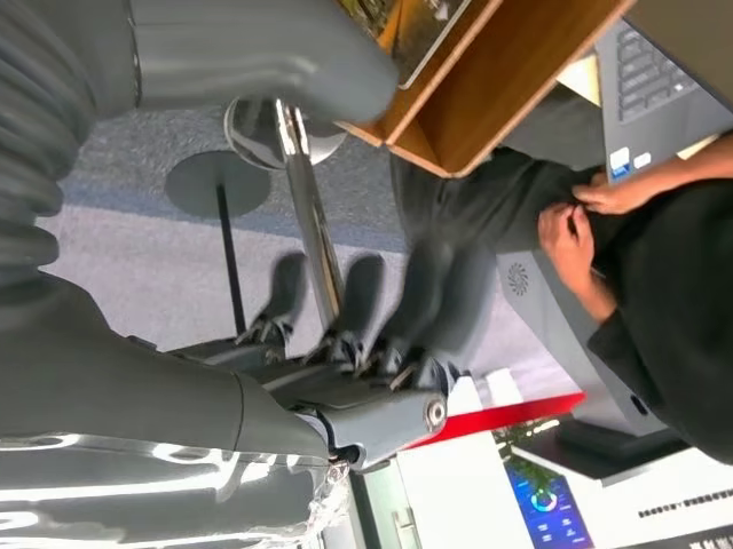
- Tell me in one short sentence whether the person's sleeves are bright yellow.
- No, the person's sleeves are black.
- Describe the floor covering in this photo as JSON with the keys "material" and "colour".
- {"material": "carpet", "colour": "grey"}
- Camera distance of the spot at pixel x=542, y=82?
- 0.173 m.
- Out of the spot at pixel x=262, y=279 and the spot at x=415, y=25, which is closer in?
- The spot at x=415, y=25.
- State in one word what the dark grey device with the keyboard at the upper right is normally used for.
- Computing
